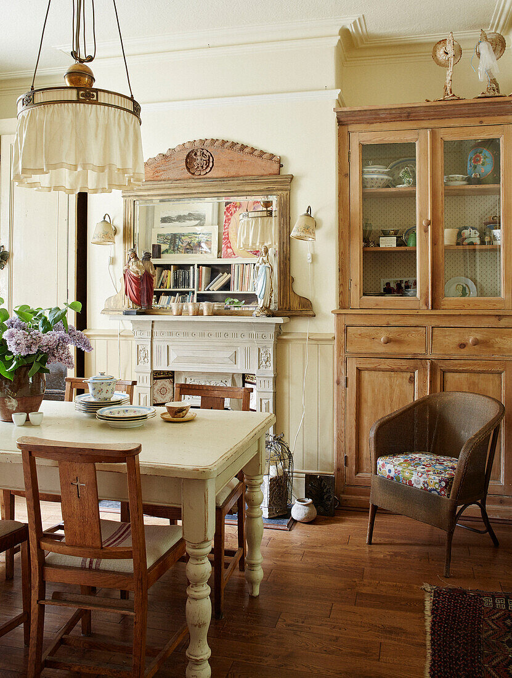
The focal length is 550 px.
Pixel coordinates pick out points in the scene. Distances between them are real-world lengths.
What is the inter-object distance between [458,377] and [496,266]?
711mm

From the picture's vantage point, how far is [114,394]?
261 cm

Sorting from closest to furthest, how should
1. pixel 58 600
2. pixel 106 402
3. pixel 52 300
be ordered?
pixel 58 600 < pixel 106 402 < pixel 52 300

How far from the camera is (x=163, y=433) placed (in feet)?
6.90

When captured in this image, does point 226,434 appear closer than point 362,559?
Yes

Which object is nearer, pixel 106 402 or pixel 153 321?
pixel 106 402

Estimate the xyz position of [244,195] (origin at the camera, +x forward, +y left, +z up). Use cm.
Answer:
(372, 8, 97)

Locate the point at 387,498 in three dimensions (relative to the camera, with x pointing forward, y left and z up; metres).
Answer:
(2.94, -0.70, -0.85)

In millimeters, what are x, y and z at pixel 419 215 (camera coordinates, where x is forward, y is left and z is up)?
(3410, -1013, 763)

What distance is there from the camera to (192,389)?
2.79 meters

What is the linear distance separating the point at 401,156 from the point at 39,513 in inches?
114

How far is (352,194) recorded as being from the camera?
3504 millimetres

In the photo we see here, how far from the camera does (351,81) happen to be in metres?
3.87

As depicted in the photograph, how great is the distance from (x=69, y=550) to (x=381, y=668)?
116cm

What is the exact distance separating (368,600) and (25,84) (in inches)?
170

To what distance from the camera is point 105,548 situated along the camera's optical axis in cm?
166

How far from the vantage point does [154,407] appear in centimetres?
250

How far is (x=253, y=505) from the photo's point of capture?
239 cm

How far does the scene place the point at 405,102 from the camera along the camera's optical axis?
12.5 ft

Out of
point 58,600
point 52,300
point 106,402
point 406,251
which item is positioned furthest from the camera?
point 52,300

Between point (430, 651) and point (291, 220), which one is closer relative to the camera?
point (430, 651)

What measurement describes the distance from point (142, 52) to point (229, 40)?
0.63m

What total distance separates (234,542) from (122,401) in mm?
1076
